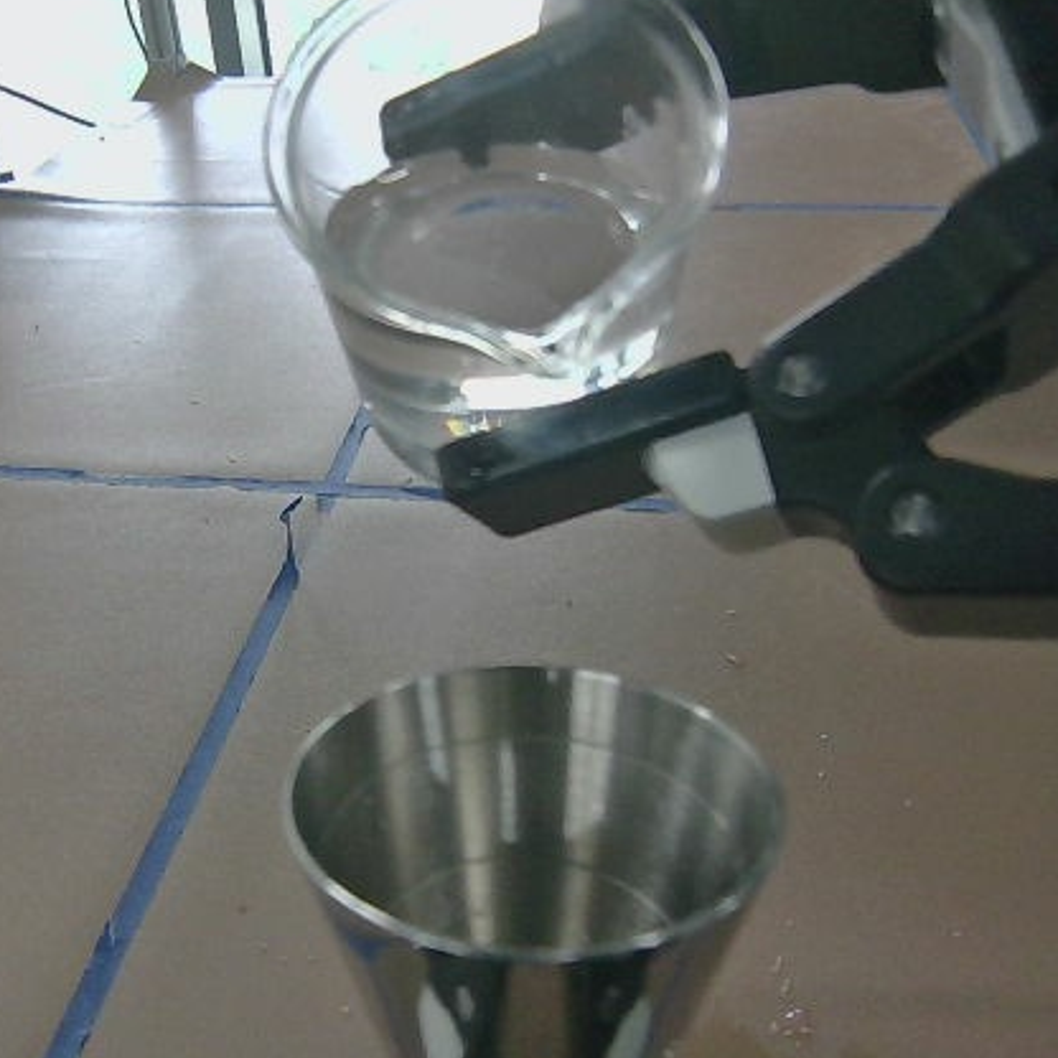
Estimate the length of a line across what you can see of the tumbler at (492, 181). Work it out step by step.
Physical span ≈ 5.3 cm
Endpoints: (313, 271), (718, 69)
Span in the image = √((718 − 313)² + (271 − 69)²) = 453 px
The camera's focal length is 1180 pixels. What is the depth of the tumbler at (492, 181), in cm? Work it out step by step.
Depth = focal length × physical span / span in the image = 1180 × 5.3 / 453 = 13.8 cm
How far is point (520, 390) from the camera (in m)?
0.144
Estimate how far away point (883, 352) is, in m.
0.122
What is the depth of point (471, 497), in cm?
14.6
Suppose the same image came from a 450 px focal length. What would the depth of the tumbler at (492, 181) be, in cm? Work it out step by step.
Depth = focal length × physical span / span in the image = 450 × 5.3 / 453 = 5.3 cm
